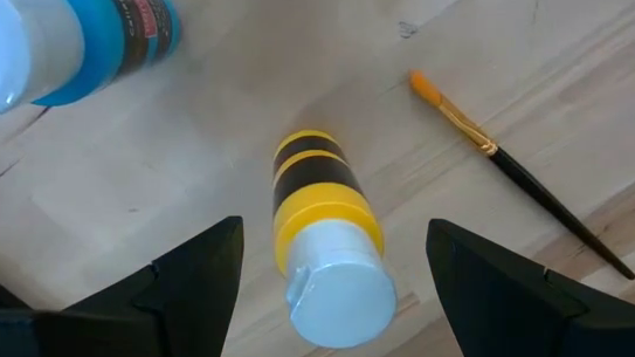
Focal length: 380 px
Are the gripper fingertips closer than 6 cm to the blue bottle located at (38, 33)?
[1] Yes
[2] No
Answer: [2]
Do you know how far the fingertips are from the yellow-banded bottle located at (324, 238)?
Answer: 13 mm.
